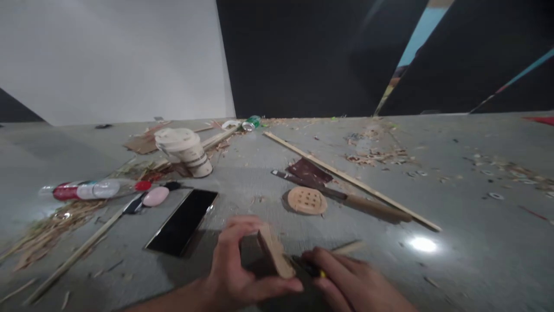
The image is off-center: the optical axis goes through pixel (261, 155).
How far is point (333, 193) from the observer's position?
0.340 meters

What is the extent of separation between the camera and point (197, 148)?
33.0 centimetres

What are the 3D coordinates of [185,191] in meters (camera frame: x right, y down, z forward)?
(-0.203, 0.128, 0.366)

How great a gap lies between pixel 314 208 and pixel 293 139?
36.6 centimetres

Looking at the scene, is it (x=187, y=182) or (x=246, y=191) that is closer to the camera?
(x=246, y=191)

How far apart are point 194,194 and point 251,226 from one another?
0.259 m

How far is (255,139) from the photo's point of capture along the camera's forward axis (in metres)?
0.578

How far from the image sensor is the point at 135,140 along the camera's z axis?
613 millimetres

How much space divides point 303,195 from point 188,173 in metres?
0.300

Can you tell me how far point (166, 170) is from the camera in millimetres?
444

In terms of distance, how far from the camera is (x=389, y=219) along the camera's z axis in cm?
28.4

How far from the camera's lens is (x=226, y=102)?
0.744 meters

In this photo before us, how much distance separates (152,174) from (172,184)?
9.9 centimetres

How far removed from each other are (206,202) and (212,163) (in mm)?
180

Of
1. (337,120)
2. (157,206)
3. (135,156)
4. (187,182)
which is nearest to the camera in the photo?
(157,206)

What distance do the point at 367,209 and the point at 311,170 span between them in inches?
6.47

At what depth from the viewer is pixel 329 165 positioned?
0.420 meters

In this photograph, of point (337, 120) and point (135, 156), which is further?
point (337, 120)

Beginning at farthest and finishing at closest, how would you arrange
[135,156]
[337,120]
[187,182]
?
1. [337,120]
2. [135,156]
3. [187,182]

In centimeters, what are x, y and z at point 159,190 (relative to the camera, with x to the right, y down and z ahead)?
(-27.0, 12.0, 36.0)

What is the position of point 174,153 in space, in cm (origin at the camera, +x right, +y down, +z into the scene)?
(-19.0, -0.6, 29.7)

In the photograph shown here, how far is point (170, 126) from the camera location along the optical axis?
712mm

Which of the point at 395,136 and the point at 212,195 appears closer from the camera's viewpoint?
the point at 212,195
